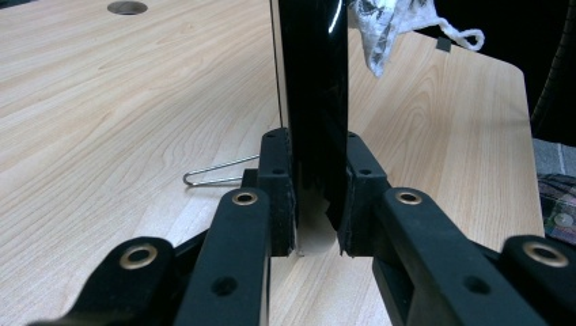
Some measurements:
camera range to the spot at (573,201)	11.0 in
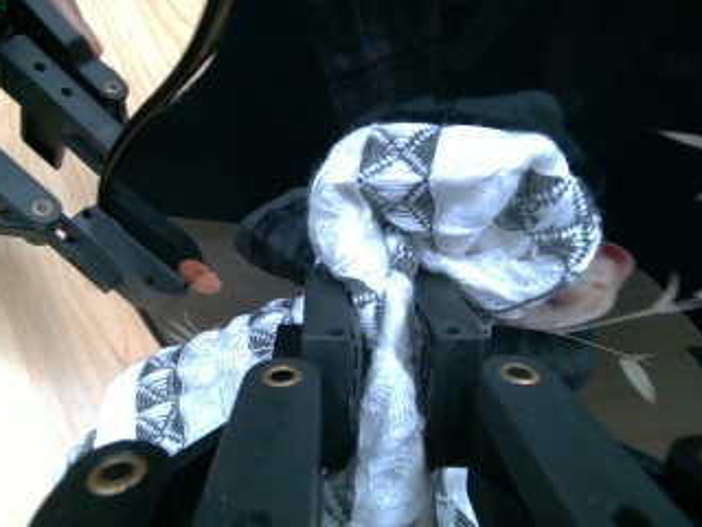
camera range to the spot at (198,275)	5.9 in
